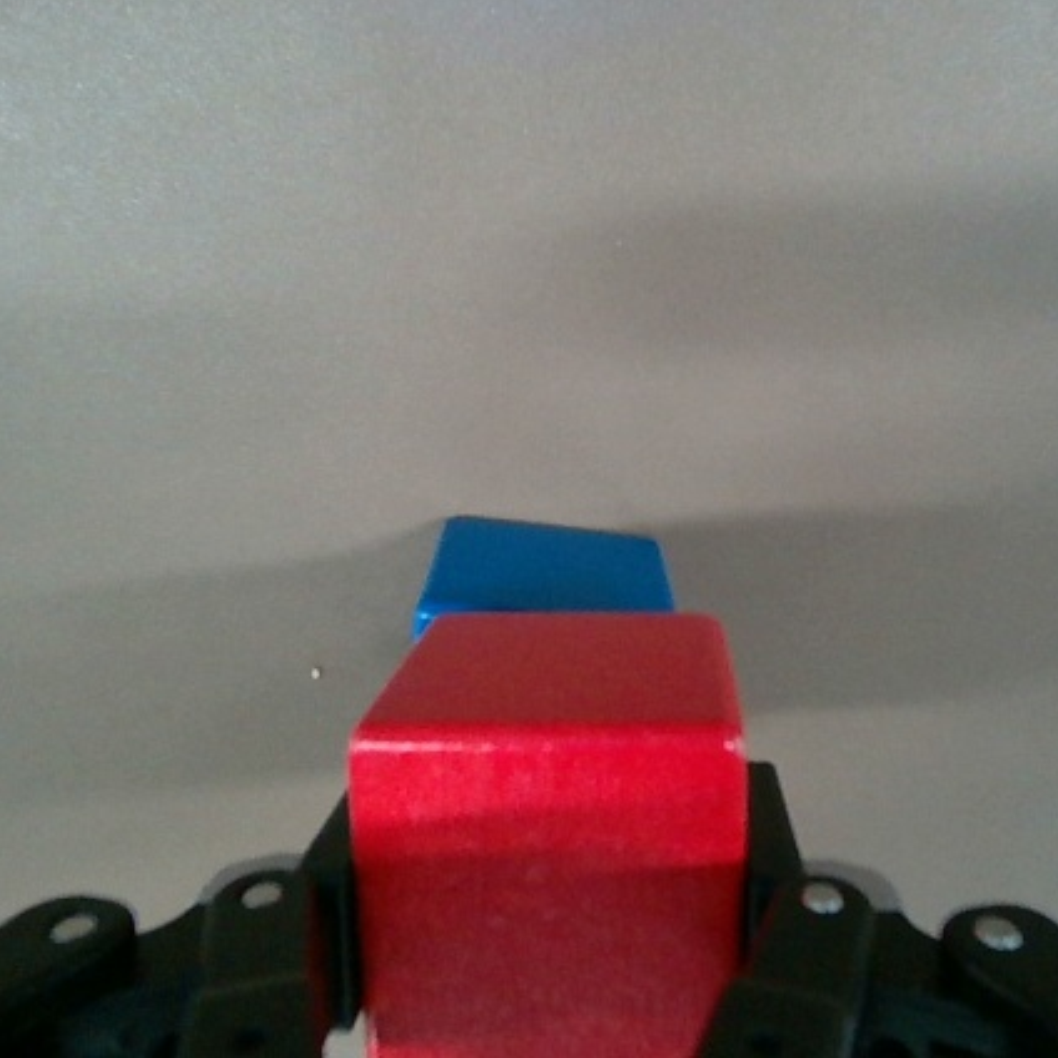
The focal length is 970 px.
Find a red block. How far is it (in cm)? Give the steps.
Pixel: (547, 759)
Endpoints: (353, 835), (744, 835)
Span in pixels = 744 - 353 = 391 px
Real span ≈ 5.0 cm
Distance = focal length * real span / span in pixels = 970 * 5.0 / 391 = 12.4 cm
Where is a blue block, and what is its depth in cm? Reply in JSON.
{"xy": [492, 565], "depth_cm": 20.1}
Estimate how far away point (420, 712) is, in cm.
12.9
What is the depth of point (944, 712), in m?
0.24
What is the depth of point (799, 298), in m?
0.21
